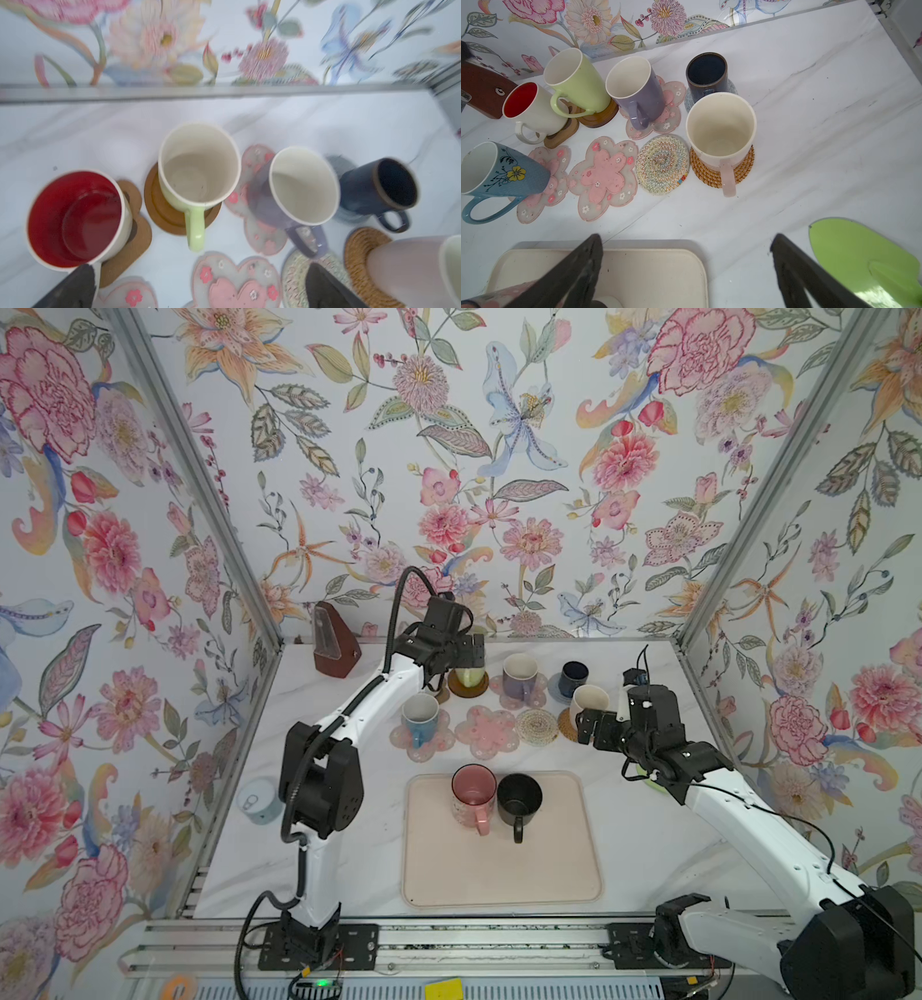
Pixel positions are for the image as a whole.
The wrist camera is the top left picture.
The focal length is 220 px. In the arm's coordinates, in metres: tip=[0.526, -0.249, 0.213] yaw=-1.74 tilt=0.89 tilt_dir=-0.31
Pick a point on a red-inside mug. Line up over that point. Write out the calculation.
Red-inside mug: at (77, 220)
Spot straight below the gripper: (170, 264)
Gap right in the picture ~ -0.115 m
Gap up in the picture ~ 0.046 m
Picture right, in the arm's axes = (cos(yaw), sin(yaw)) = (cos(-1.74), sin(-1.74)) = (-0.168, -0.986)
Picture up, in the arm's axes = (-sin(yaw), cos(yaw)) = (0.986, -0.168)
Move = gap right * picture right + gap up * picture up = -0.115 * (-0.168, -0.986) + 0.046 * (0.986, -0.168) = (0.065, 0.106) m
Target = tip + move = (0.526, -0.249) + (0.065, 0.106) = (0.591, -0.143) m
Distance to move = sqrt(0.065**2 + 0.106**2) = 0.124 m
Lined up to begin with (within 0.02 m)? 0.124 >= 0.02, so no
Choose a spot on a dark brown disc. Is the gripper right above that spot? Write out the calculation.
Dark brown disc: at (161, 212)
Spot straight below the gripper: (170, 264)
Gap right in the picture ~ -0.015 m
Gap up in the picture ~ 0.058 m
Picture right, in the arm's axes = (cos(yaw), sin(yaw)) = (cos(-1.74), sin(-1.74)) = (-0.168, -0.986)
Picture up, in the arm's axes = (-sin(yaw), cos(yaw)) = (0.986, -0.168)
Move = gap right * picture right + gap up * picture up = -0.015 * (-0.168, -0.986) + 0.058 * (0.986, -0.168) = (0.060, 0.005) m
Target = tip + move = (0.526, -0.249) + (0.060, 0.005) = (0.586, -0.244) m
Distance to move = sqrt(0.060**2 + 0.005**2) = 0.060 m
Lined up (within 0.02 m)? 0.060 >= 0.02, so no
